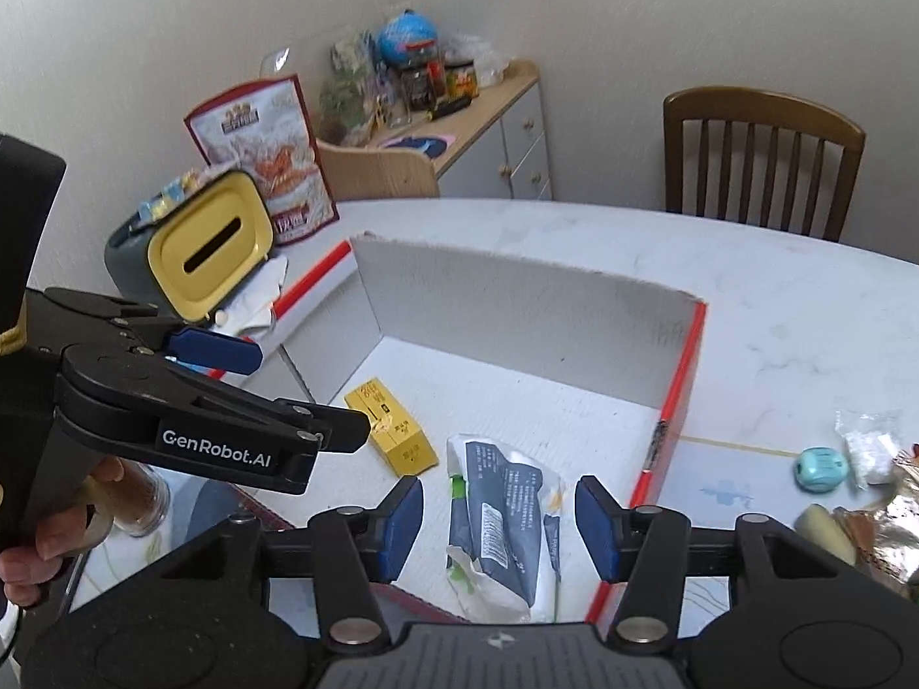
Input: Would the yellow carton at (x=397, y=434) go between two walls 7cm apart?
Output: yes
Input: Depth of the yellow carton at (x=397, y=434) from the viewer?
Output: Looks like 32.3cm.
